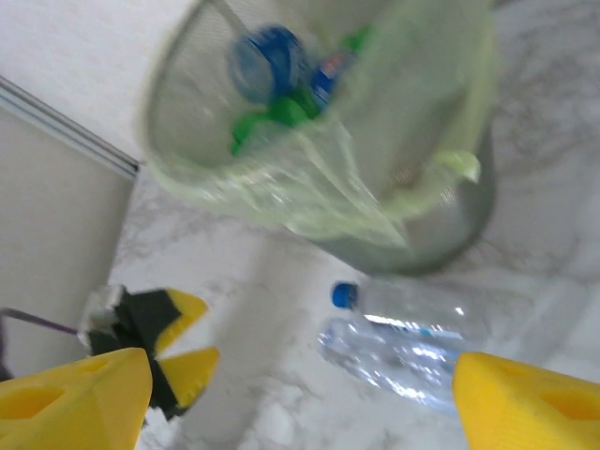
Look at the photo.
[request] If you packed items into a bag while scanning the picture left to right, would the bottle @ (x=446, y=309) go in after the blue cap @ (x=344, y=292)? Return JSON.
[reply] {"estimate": "yes"}
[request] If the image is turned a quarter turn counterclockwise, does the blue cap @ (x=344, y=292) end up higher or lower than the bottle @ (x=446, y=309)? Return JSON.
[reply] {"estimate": "lower"}
